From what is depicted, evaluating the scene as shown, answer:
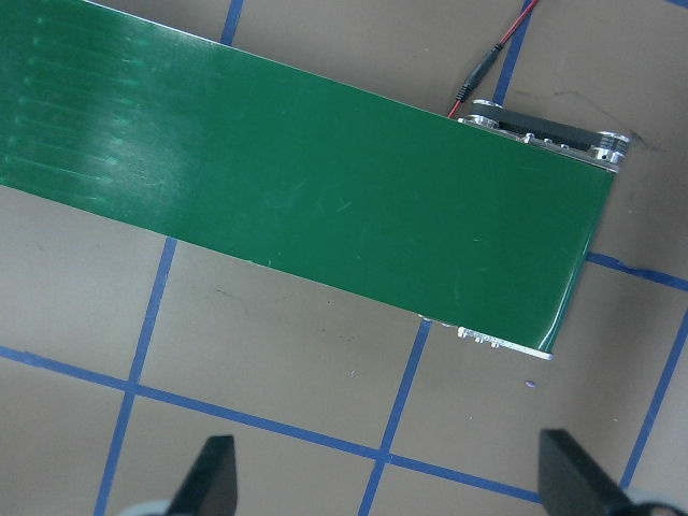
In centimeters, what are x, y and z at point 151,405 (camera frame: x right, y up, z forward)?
(-18.4, -13.9, 46.4)

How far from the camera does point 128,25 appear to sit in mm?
370

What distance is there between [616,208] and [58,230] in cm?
50.7

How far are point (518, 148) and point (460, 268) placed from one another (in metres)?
0.102

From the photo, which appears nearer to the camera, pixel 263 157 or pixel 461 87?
pixel 263 157

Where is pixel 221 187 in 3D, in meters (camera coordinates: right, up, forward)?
(-0.097, 0.054, 0.383)

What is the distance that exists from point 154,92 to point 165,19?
0.312 ft

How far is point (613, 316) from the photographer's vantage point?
0.468m

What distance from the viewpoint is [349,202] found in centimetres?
38.7

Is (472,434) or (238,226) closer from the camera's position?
(238,226)

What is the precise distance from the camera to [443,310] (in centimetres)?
39.4

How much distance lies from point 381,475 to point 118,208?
33.8 centimetres

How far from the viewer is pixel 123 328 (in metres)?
0.456

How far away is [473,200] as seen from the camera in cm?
38.8

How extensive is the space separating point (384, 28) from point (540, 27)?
0.138 m

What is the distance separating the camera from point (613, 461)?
48.4cm

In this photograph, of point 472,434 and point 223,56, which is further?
point 472,434

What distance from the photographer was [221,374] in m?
0.463

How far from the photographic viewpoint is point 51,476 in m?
0.469

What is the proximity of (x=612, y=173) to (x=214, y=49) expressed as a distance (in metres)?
0.320

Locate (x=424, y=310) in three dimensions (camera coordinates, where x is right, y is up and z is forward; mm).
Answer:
(60, -42, 393)
